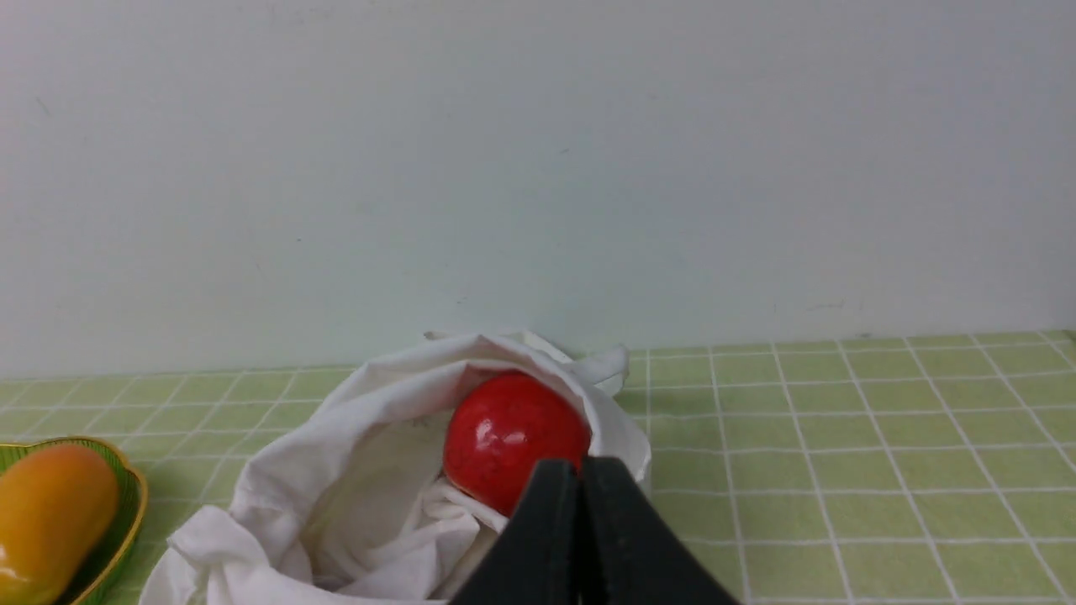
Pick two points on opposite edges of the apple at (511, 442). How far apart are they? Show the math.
True size ≈ 7.5 cm
Endpoints: (463, 491), (559, 395)
Size in pixels = √((559 - 463)² + (491 - 395)²) = 136 px
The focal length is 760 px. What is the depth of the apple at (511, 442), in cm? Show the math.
Distance = focal length × true size / size in pixels = 760 × 7.5 / 136 = 41.9 cm
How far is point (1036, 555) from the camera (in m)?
0.40
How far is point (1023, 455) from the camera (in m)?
0.47
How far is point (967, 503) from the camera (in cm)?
43.8
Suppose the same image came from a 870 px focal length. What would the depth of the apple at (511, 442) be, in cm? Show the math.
Distance = focal length × true size / size in pixels = 870 × 7.5 / 136 = 48.0 cm
